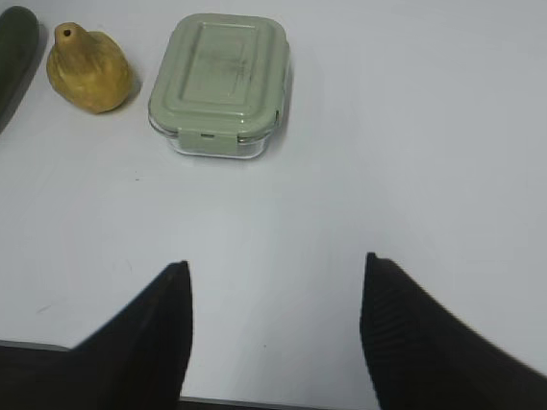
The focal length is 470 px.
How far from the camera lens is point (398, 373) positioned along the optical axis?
0.312ft

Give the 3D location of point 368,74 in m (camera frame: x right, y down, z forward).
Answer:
(0.096, -0.131, 0.470)

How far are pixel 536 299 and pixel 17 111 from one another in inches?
18.24

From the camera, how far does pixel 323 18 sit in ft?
1.692

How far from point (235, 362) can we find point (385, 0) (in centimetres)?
43.1

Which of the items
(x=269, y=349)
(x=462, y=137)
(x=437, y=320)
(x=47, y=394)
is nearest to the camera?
(x=47, y=394)

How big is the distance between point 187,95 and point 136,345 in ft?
1.032

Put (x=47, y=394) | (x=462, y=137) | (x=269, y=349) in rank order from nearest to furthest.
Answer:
(x=47, y=394), (x=269, y=349), (x=462, y=137)

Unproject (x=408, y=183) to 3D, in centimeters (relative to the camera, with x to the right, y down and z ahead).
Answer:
(11.5, -1.8, 40.1)

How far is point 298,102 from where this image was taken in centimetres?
44.9

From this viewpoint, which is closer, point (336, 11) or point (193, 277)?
point (193, 277)

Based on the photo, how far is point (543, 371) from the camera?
320mm

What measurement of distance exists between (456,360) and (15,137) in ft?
1.442

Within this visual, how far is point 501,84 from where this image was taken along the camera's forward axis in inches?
18.32

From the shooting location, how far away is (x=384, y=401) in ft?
0.348

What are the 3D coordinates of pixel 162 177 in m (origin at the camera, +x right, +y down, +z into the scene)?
(-0.094, -0.024, 0.402)

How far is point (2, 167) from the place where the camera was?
40.6 centimetres

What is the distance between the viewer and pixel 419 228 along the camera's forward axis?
1.241ft

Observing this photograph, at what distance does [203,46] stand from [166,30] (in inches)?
4.92

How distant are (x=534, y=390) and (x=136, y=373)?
60 millimetres

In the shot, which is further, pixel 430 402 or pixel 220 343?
pixel 220 343

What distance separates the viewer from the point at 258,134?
36.3cm

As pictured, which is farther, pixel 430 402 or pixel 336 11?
pixel 336 11
